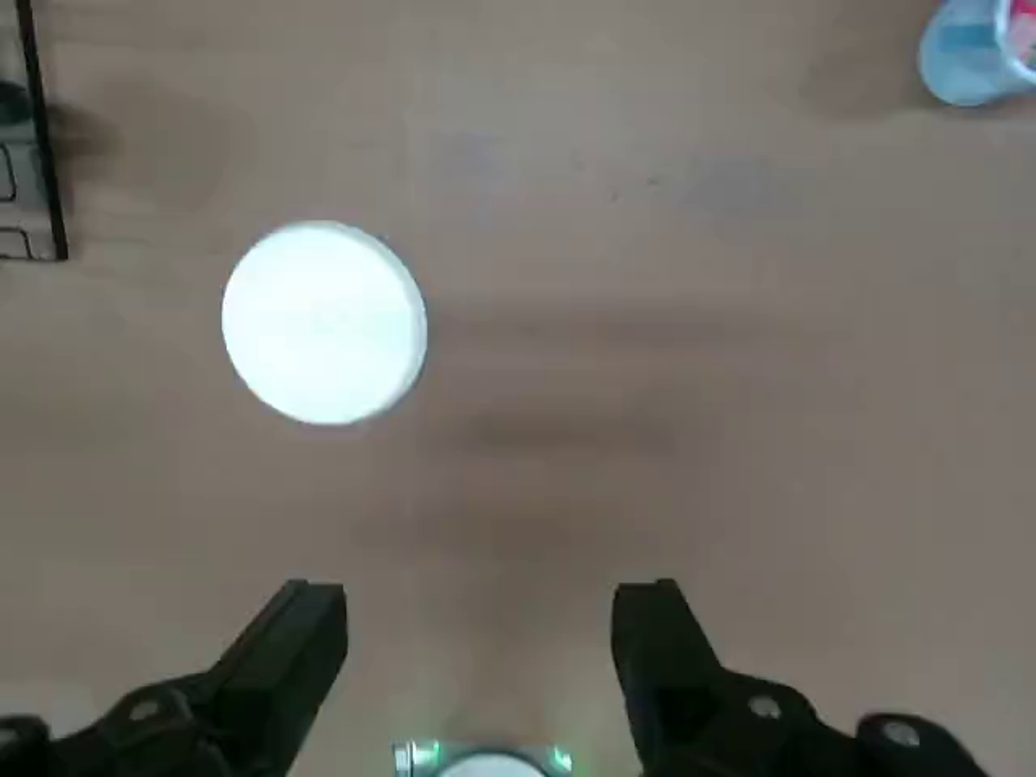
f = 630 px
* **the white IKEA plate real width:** 17.6cm
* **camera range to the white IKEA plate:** 53.5cm
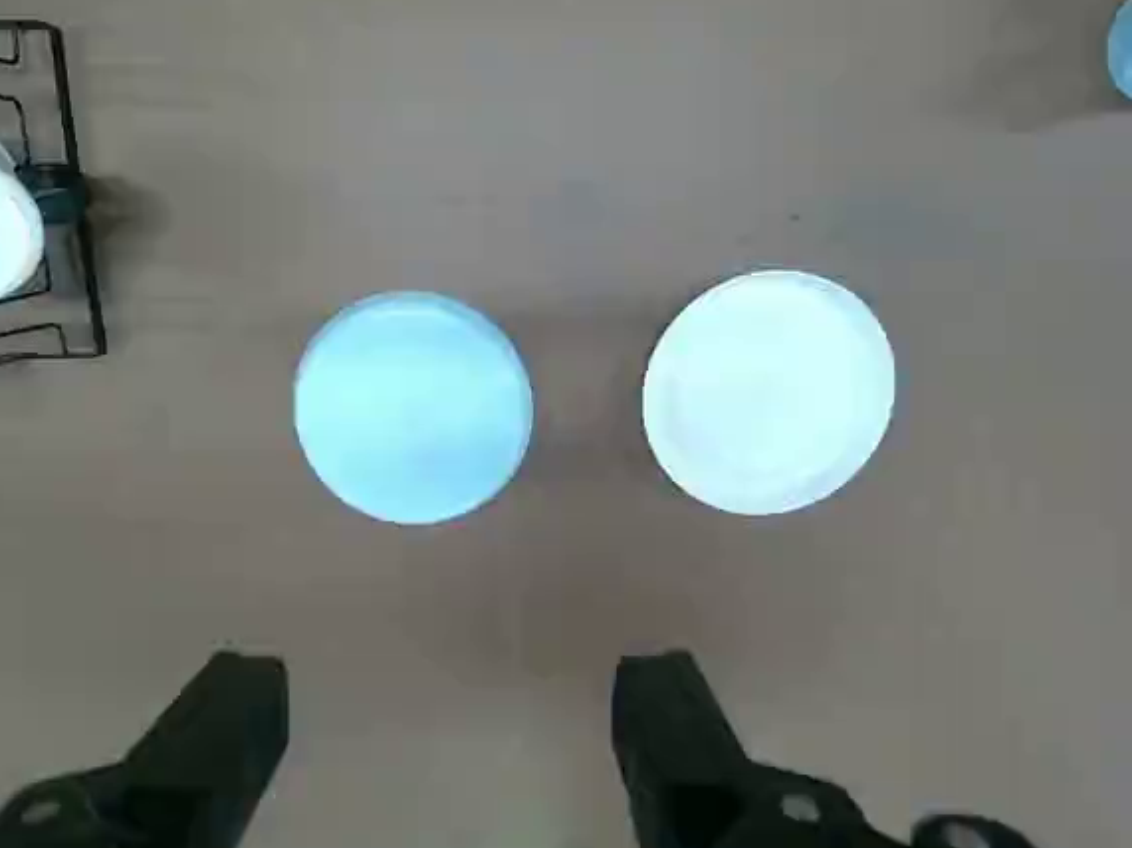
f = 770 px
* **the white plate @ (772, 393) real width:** 18.8cm
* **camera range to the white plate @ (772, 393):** 57.6cm
